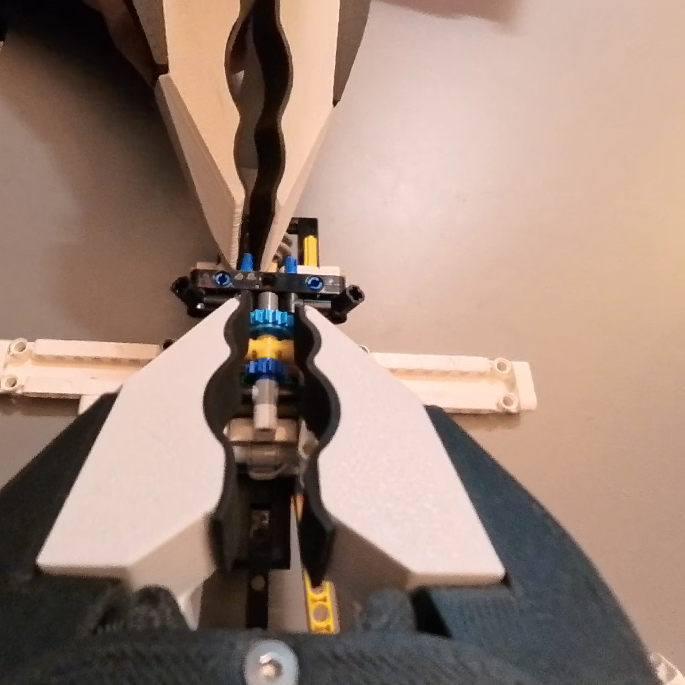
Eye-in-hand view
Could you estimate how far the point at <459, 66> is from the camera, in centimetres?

27.3 centimetres

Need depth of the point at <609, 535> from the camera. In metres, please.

0.213 metres

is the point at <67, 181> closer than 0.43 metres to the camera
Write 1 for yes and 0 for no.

1

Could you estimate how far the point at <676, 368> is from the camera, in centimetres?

24.3 centimetres

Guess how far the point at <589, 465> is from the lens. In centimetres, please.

22.1 centimetres

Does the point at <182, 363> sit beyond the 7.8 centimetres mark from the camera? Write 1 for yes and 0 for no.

1

